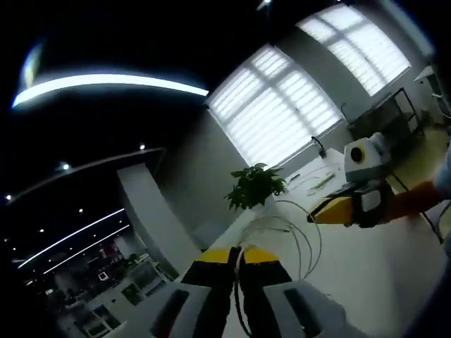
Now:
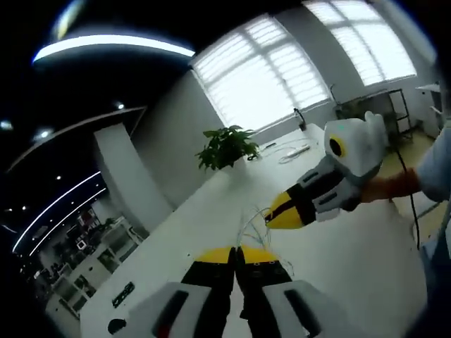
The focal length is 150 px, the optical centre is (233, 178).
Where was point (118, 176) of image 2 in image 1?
[143, 215]
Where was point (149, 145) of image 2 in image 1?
[174, 186]
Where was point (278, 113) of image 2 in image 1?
[297, 143]
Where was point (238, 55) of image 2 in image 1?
[250, 90]
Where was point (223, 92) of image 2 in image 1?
[241, 129]
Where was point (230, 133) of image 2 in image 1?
[257, 172]
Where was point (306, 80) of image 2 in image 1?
[317, 105]
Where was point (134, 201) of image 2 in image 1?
[161, 239]
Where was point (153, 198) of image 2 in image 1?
[181, 237]
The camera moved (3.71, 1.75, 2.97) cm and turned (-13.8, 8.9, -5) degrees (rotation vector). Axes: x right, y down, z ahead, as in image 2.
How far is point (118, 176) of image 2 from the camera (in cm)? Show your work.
Same point in image 1: (143, 215)
Lens distortion: too large to triangulate
Depth ≈ 199.9 cm
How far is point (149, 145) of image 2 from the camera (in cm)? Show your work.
Same point in image 1: (174, 186)
Lens distortion: too large to triangulate
Depth ≈ 319.6 cm
